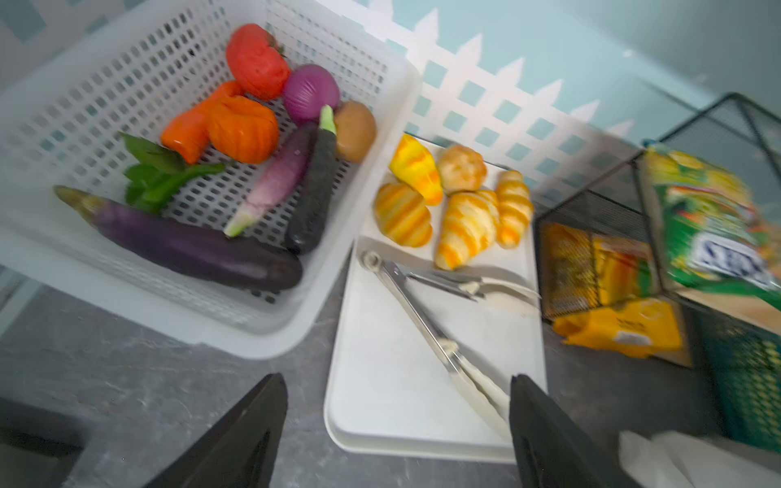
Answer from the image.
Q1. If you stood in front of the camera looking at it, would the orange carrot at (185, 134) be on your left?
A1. No.

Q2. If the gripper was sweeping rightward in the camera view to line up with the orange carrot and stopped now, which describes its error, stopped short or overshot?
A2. Overshot.

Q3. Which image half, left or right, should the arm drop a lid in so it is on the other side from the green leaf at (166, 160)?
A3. Right.

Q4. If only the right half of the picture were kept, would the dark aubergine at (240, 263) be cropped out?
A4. Yes.

